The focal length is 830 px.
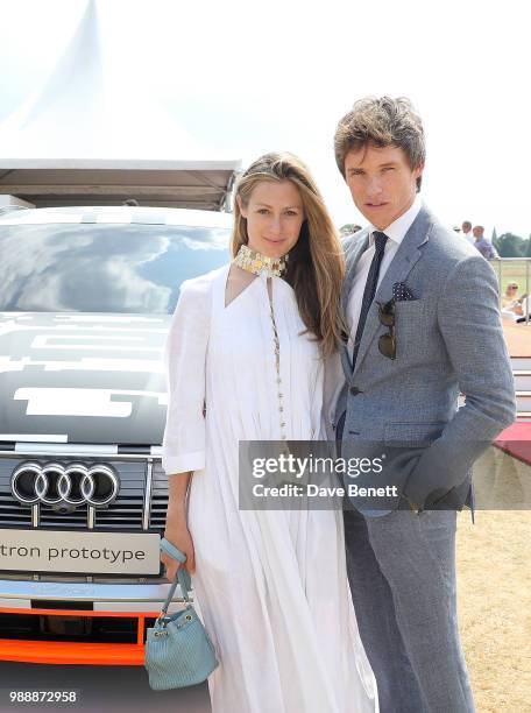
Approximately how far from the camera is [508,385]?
2.06 meters

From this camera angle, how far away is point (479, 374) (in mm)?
2039

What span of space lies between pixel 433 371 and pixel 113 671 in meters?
1.72

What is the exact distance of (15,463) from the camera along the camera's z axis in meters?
2.82

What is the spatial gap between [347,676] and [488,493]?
3647 mm

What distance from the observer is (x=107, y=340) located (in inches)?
136

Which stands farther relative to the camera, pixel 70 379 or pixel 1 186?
pixel 1 186

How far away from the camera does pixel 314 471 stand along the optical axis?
246 cm

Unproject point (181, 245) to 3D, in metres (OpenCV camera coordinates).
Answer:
(-0.45, -0.59, 4.41)

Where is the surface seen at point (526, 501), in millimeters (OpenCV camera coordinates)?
(1803, 1000, 5758)

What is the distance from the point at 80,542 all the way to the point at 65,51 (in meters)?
9.23

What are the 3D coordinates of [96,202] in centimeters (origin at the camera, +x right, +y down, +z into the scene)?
(-161, -146, 792)

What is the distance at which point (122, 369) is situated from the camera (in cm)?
316

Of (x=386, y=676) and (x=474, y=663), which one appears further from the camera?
(x=474, y=663)

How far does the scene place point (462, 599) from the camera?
4.04 metres

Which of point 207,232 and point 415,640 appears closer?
point 415,640

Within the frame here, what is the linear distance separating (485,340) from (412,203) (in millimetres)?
475

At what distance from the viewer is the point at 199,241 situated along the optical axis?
4.45m

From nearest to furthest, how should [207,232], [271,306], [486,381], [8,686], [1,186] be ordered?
1. [486,381]
2. [271,306]
3. [8,686]
4. [207,232]
5. [1,186]

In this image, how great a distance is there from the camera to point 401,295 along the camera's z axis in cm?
215

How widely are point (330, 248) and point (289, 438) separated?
58cm

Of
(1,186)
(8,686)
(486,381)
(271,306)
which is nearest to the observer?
(486,381)

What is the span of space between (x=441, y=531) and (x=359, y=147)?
1041mm
